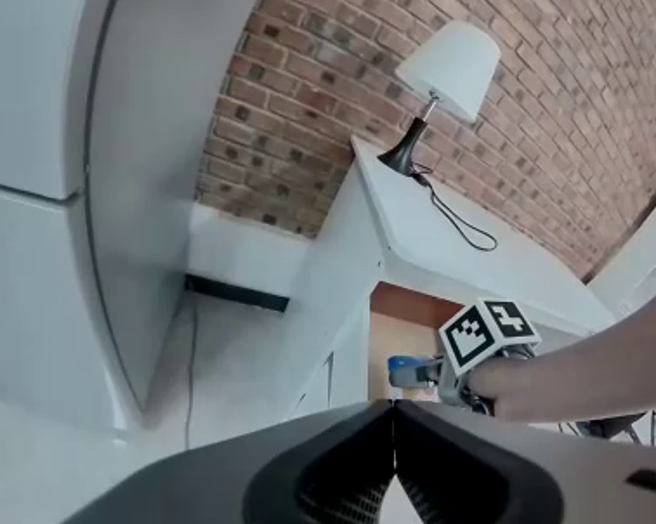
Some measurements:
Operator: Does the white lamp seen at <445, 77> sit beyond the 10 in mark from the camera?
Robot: yes
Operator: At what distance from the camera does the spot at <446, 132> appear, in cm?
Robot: around 74.6 cm
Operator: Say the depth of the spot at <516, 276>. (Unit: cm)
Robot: around 42.4 cm
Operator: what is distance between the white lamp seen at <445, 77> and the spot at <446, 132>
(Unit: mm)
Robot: around 355 mm
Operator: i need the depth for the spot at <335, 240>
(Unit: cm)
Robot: around 63.8 cm
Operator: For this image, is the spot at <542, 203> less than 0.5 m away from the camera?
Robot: no
